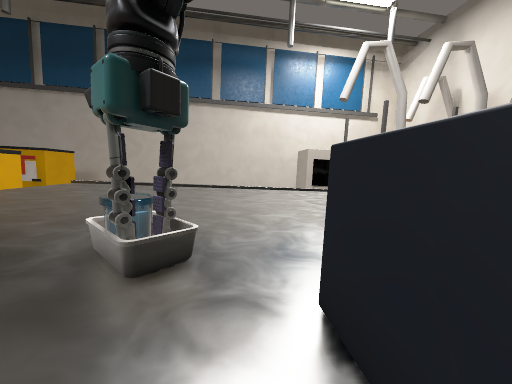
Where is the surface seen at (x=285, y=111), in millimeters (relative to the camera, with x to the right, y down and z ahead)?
(675, -1841, 4845)

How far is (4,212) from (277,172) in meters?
4.692

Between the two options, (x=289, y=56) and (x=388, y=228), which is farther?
(x=289, y=56)

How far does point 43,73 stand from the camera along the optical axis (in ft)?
13.636

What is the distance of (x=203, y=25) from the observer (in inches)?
174.20

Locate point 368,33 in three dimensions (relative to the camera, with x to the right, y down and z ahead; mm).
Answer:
(2187, -3082, 4118)

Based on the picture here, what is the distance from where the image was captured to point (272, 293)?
0.188 m

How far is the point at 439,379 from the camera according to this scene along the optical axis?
74 millimetres

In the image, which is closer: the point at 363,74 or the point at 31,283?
the point at 31,283

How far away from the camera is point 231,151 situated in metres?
4.803

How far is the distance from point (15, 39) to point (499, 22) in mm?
8289

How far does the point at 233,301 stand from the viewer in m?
0.174

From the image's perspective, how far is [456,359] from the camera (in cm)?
6.9

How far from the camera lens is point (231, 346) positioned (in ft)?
0.426

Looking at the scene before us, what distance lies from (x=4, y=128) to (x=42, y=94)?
3.332 ft

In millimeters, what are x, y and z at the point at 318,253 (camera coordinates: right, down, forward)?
(84, 83, 285)

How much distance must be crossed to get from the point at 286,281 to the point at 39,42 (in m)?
6.545

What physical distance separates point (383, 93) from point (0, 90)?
8.127m

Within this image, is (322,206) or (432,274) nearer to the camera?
(432,274)

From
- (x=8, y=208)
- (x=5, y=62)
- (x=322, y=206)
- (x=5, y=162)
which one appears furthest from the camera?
(x=5, y=62)

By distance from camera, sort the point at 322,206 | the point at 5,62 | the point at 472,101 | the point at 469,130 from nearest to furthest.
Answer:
1. the point at 469,130
2. the point at 322,206
3. the point at 472,101
4. the point at 5,62

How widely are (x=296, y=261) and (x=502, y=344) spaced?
205mm

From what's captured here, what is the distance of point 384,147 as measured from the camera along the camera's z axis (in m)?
0.104
